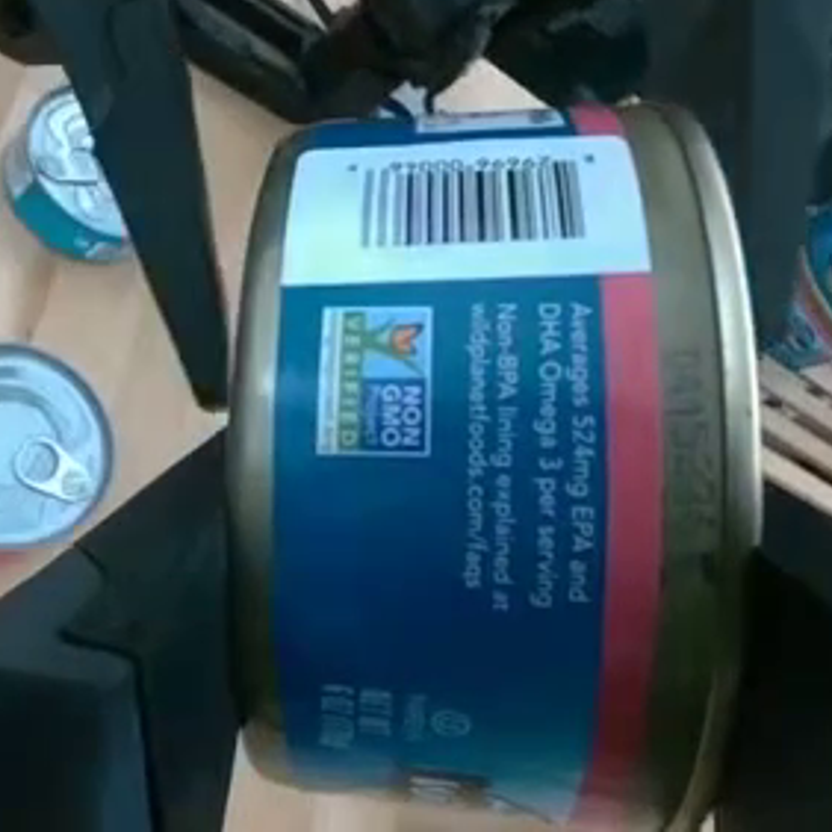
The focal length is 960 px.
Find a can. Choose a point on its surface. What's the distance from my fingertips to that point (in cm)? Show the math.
Where the fingertips would meet: pixel (457, 468), depth ~ 10.9 cm
Can: pixel (491, 435), depth ~ 7.8 cm
Forward = object depth - fingertip depth = 7.8 - 10.9 = -3.1 cm
Right of the fingertips ~ 0.0 cm
Down from the fingertips ~ -0.8 cm
Straight-line distance = sqrt(forward**2 + right**2 + down**2) = sqrt((-3.1)**2 + 0.0**2 + (-0.8)**2) = 3.2 cm
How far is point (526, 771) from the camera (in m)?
0.082
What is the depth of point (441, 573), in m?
0.077
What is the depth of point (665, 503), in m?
0.076
